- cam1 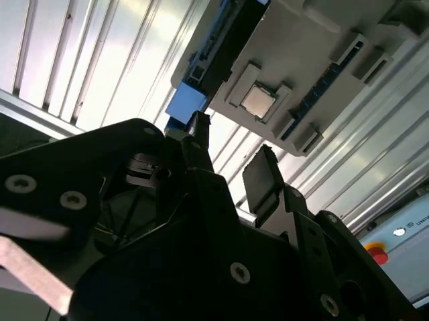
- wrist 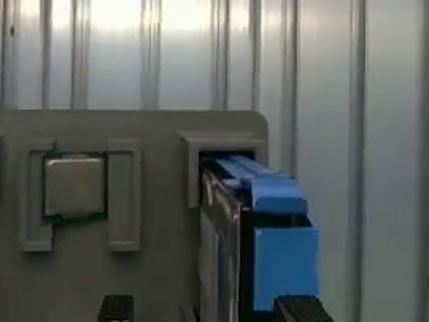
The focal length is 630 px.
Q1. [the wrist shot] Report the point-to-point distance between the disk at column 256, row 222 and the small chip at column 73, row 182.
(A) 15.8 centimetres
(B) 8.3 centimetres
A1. (A)

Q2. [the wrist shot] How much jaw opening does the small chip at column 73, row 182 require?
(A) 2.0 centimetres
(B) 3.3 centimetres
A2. (B)

